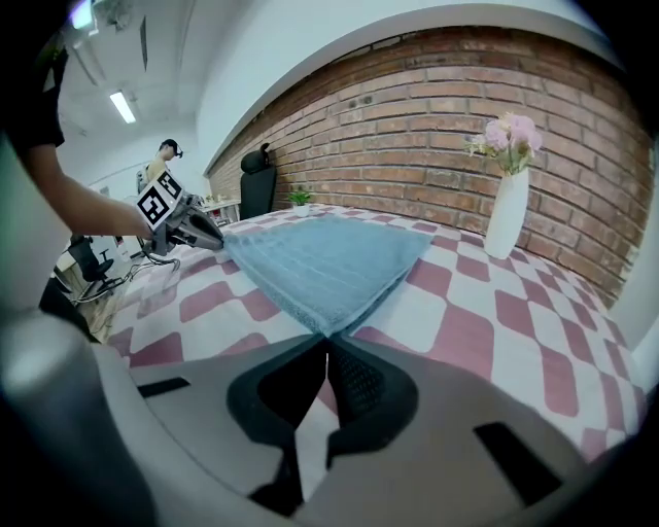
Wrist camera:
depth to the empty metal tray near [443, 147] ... not in frame
